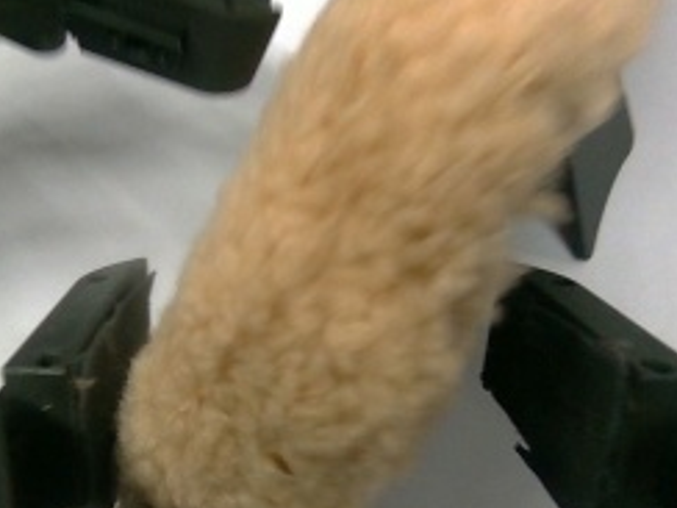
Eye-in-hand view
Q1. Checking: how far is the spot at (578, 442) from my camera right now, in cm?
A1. 7.8 centimetres, roughly.

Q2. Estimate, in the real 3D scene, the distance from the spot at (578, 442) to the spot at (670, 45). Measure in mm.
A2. That's roughly 199 millimetres.

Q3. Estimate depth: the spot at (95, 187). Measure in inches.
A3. Close to 8.4 inches.

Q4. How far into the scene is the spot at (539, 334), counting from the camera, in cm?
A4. The camera is 8.7 centimetres from the spot at (539, 334).

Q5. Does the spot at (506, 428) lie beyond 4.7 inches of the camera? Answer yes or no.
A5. Yes

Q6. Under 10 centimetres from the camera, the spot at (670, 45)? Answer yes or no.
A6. No

